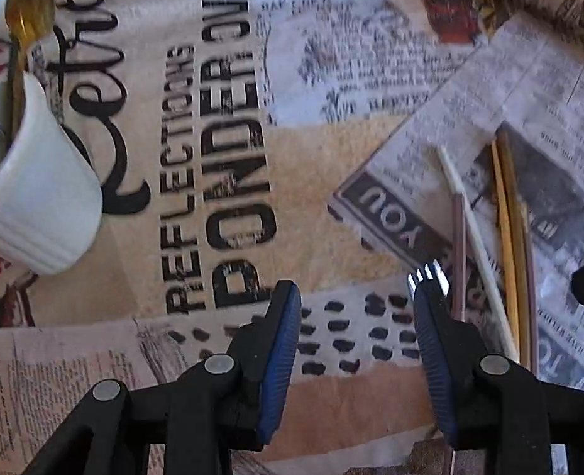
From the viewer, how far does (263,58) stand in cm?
27.3

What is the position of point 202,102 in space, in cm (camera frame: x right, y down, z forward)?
(-6.6, -9.3, 25.9)

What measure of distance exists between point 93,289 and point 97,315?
16mm

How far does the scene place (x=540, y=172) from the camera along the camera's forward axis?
0.755ft

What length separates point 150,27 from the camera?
0.959 feet

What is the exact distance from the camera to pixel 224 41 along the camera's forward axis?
0.928 feet

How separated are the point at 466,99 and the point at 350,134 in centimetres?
9.9

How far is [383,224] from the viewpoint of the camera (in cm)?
22.3

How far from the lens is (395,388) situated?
189 mm

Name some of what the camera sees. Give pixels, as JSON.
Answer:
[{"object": "white cup", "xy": [25, 192]}]

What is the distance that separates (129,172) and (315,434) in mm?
195

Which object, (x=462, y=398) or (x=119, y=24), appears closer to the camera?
(x=462, y=398)

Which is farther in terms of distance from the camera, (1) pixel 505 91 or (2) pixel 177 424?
(1) pixel 505 91

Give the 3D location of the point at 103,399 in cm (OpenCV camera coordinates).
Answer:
(-4.3, 3.7, 7.4)

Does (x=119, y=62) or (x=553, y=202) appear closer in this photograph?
(x=553, y=202)

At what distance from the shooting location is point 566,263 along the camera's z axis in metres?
0.207

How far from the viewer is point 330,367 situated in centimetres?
19.5

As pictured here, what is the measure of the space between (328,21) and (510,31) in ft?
0.589
